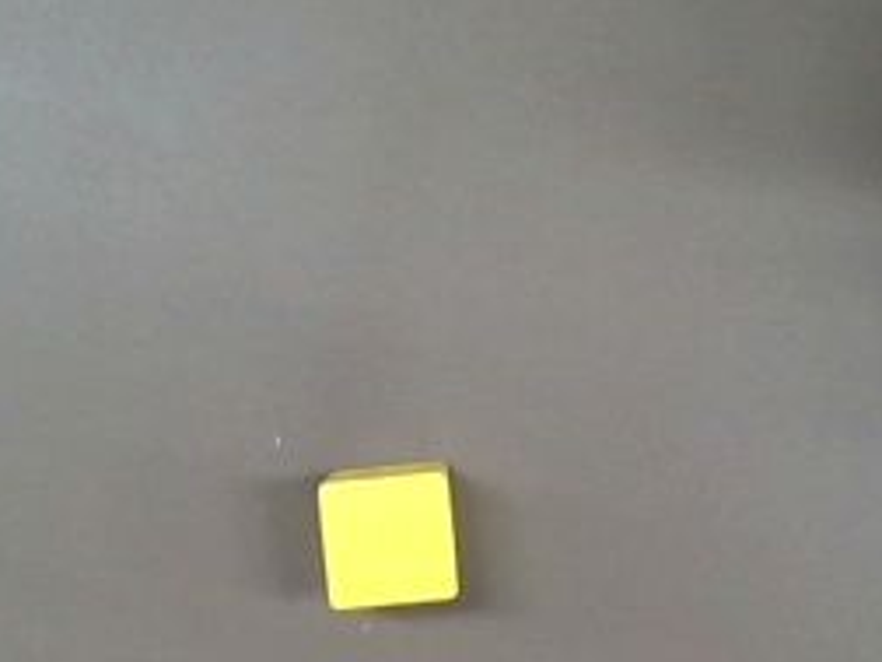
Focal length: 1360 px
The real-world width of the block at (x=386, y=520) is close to 2 inches.
